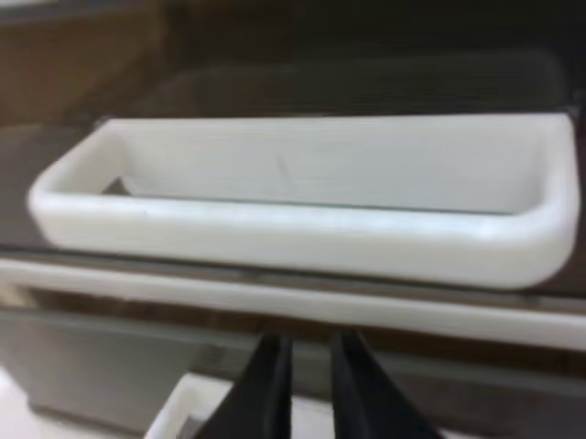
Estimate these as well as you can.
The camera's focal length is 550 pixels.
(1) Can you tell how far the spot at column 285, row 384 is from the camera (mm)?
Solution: 102
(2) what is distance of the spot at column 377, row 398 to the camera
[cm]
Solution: 8.9
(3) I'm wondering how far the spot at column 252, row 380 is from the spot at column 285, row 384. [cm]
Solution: 0.9
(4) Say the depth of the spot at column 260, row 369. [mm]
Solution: 99
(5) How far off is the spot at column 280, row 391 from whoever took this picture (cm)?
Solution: 9.6
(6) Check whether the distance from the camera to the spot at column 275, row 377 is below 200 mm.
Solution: yes
